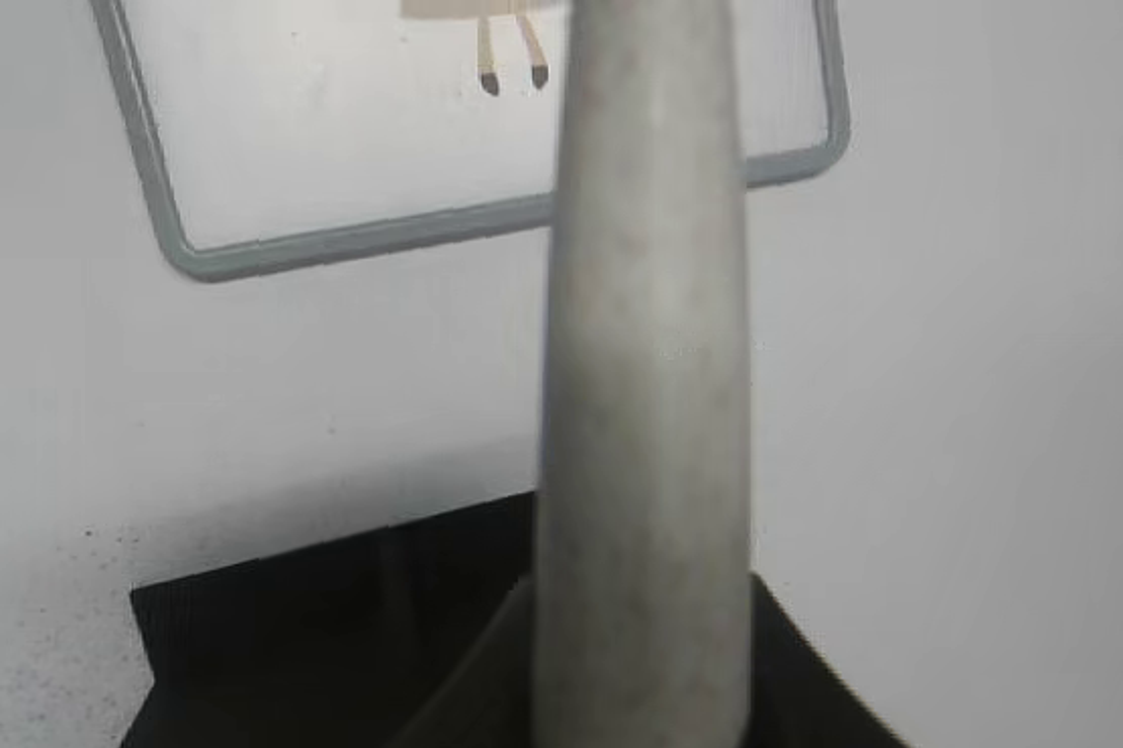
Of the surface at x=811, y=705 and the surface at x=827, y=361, the surface at x=827, y=361 is lower.
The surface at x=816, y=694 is 250mm above the table.
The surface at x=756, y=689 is 245mm above the table.
